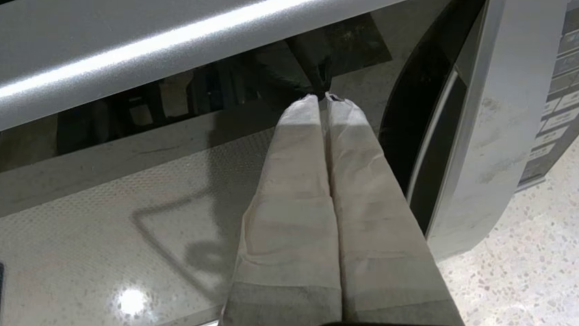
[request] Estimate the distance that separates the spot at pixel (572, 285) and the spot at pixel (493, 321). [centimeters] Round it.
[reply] 6 cm
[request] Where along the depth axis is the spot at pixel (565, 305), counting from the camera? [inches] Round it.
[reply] 12 in
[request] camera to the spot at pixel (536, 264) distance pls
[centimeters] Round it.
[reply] 32 cm
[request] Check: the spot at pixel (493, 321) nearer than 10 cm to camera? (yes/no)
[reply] no
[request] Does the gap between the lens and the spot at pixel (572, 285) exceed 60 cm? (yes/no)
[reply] no
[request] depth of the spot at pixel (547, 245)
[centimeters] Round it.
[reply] 32 cm
